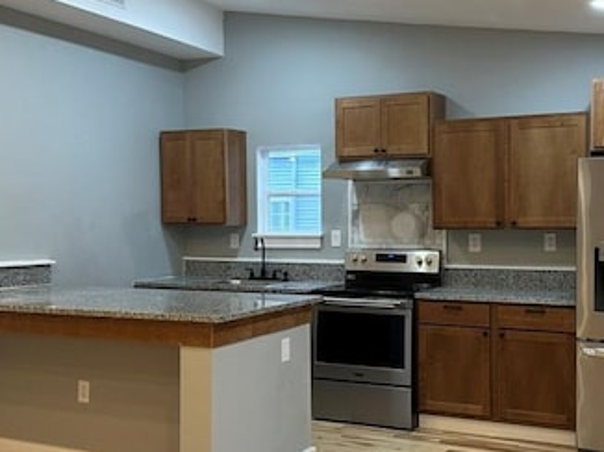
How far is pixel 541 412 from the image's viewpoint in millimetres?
4774

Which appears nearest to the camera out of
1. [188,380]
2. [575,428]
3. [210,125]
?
[188,380]

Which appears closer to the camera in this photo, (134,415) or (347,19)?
(134,415)

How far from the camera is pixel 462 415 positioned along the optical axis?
503 cm

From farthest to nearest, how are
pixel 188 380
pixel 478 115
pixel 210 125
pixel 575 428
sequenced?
1. pixel 210 125
2. pixel 478 115
3. pixel 575 428
4. pixel 188 380

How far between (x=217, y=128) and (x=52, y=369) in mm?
2557

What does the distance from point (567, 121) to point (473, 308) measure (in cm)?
131

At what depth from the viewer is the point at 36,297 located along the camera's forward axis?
4.48 meters

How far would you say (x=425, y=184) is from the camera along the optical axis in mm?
5759

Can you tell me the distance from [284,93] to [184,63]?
950 mm

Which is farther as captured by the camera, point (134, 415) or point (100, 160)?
point (100, 160)

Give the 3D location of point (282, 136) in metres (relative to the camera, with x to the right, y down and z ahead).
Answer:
(-0.14, -0.70, 6.33)

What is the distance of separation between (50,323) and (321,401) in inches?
82.3

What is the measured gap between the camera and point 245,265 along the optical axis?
6498 millimetres

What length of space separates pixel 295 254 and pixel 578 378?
8.34 ft

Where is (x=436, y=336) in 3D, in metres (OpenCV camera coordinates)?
(0.86, 0.71, 5.09)

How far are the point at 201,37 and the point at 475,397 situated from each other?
3337mm

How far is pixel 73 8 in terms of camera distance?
5.04m

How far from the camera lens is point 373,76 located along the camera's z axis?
5.90 m

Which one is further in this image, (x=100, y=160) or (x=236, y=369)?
(x=100, y=160)

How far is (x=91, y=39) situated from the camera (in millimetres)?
5726

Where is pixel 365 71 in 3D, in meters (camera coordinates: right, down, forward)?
(0.48, -1.15, 5.93)

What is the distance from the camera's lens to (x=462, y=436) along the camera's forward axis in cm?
500
